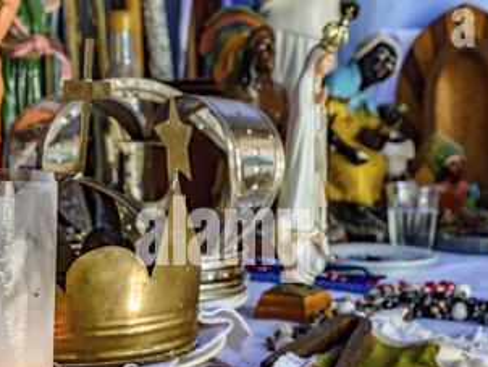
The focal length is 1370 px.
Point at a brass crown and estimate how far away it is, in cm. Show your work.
Location: (133, 293)
Edges: (100, 364), (188, 128)
Size in the image = sqrt((188 - 100)**2 + (364 - 128)**2) = 252 px
Actual size ~ 18.8 cm
Depth = focal length * actual size / size in the image = 1370 * 18.8 / 252 = 102.2 cm
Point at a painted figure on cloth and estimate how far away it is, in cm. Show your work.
Location: (307, 167)
Edges: (298, 280), (330, 25)
Size in the image = sqrt((330 - 298)**2 + (280 - 25)**2) = 257 px
Actual size ~ 30.0 cm
Depth = focal length * actual size / size in the image = 1370 * 30.0 / 257 = 159.9 cm
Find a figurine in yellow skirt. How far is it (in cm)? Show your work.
Location: (359, 139)
Edges: (351, 238), (367, 39)
Size in the image = sqrt((367 - 351)**2 + (238 - 39)**2) = 200 px
Actual size ~ 29.5 cm
Depth = focal length * actual size / size in the image = 1370 * 29.5 / 200 = 202.1 cm
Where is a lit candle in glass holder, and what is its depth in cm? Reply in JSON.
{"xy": [4, 322], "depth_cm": 87.4}
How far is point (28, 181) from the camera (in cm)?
88.2
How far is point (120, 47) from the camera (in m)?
1.77
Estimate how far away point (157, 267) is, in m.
1.04
